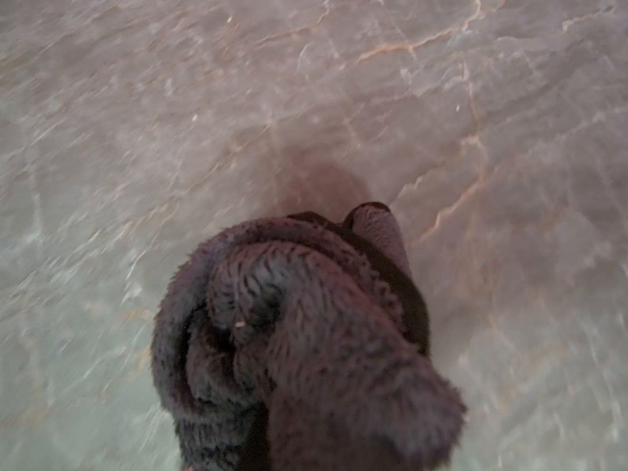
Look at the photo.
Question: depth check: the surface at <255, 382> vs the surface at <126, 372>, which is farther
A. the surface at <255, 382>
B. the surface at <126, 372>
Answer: B

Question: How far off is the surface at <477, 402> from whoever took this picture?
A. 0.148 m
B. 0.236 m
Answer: A

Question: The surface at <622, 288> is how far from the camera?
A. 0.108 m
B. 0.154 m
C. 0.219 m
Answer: B

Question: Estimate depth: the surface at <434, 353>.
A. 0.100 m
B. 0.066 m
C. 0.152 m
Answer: C

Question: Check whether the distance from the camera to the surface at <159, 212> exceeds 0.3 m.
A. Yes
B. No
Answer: B

